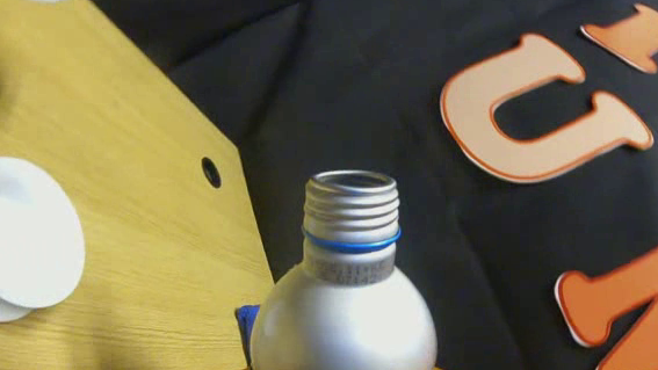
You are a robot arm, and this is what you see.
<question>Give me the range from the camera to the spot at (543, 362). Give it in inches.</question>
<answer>13.2 inches</answer>
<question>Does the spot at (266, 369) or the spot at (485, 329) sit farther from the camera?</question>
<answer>The spot at (485, 329)</answer>
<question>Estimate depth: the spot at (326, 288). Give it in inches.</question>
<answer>3.9 inches</answer>
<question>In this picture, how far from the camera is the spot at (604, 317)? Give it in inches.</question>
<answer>12.6 inches</answer>
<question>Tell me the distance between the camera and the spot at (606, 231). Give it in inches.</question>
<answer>14.5 inches</answer>
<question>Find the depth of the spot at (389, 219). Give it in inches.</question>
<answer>3.8 inches</answer>
